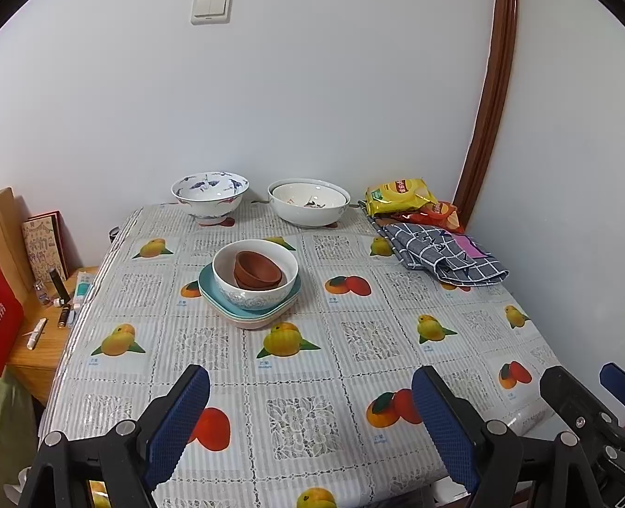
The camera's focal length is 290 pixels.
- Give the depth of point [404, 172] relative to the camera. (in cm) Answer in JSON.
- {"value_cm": 80.4}
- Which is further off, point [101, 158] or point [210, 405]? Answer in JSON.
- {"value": "point [101, 158]"}
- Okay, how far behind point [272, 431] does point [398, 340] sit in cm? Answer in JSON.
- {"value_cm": 13.6}
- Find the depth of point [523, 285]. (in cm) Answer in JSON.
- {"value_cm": 63.5}
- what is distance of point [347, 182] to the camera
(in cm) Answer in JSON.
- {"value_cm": 79.0}
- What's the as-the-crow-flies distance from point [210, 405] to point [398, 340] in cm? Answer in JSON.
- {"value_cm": 28.2}
